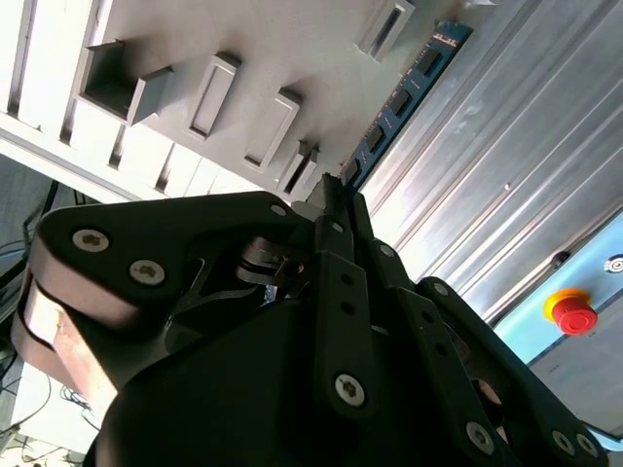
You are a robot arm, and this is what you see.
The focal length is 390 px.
Q: How far does the camera sit from the memory stick near x=399, y=97? No need to be exact.
A: approximately 15 cm
Q: How far does the camera sit from the spot at x=98, y=231? No need to be exact.
A: approximately 8 cm
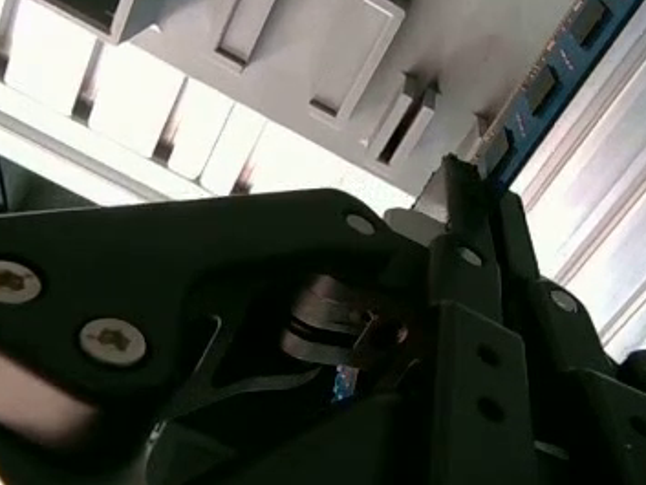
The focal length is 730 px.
Q: How far does the camera sit from the ram near x=588, y=13? No need to be exact.
A: approximately 15 cm
Q: How far does the camera sit from the spot at x=55, y=204? No need to be exact.
A: approximately 138 cm
